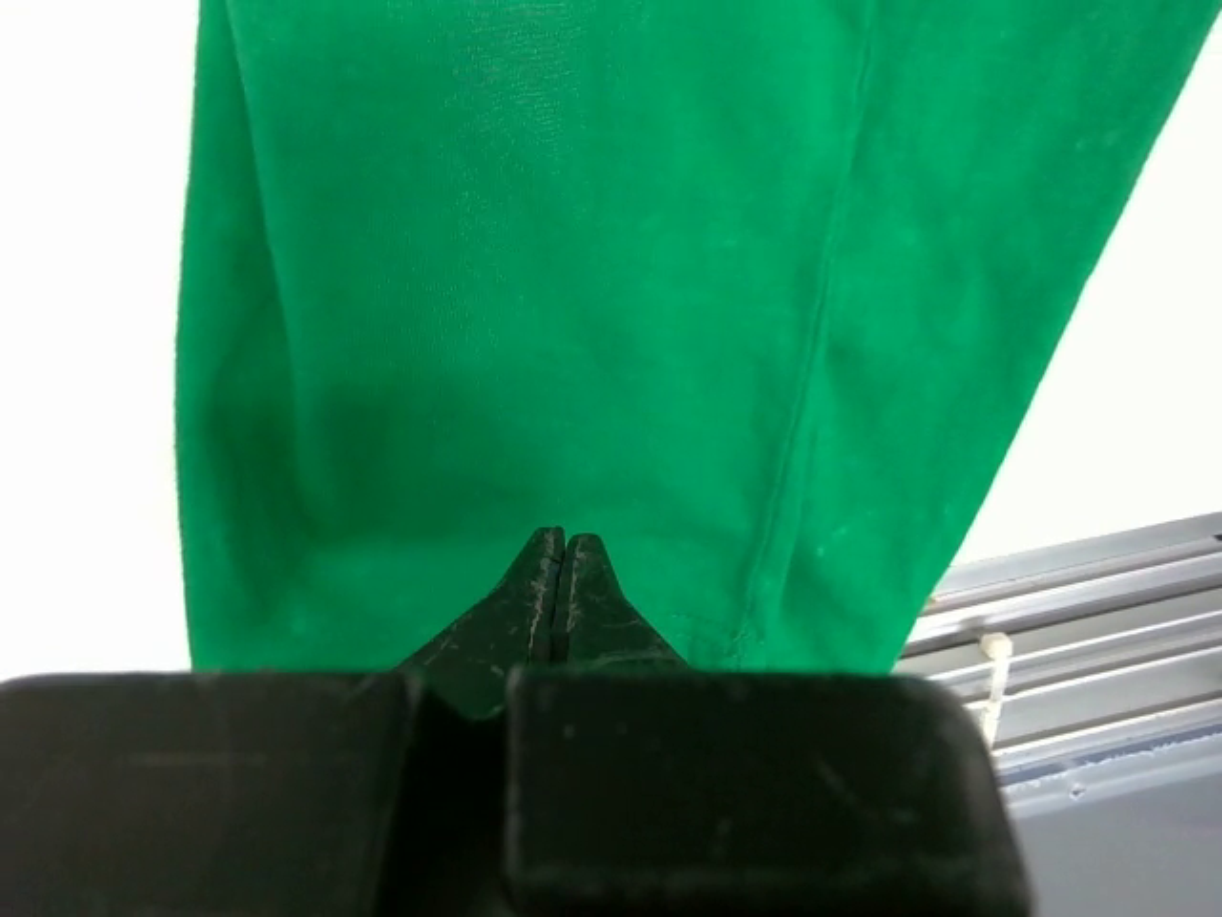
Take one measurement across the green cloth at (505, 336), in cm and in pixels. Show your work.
Physical size ≈ 19.8 cm
Edges: (180, 336), (1058, 336)
Size in pixels = 1058 - 180 = 878 px
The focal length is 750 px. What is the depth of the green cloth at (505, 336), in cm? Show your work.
Distance from the camera = focal length · physical size / size in pixels = 750 · 19.8 / 878 = 16.9 cm
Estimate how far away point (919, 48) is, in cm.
14.4
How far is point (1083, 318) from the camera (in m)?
0.18
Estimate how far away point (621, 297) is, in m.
0.16
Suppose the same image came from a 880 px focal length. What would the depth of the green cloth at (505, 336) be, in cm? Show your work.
Distance from the camera = focal length · physical size / size in pixels = 880 · 19.8 / 878 = 19.8 cm
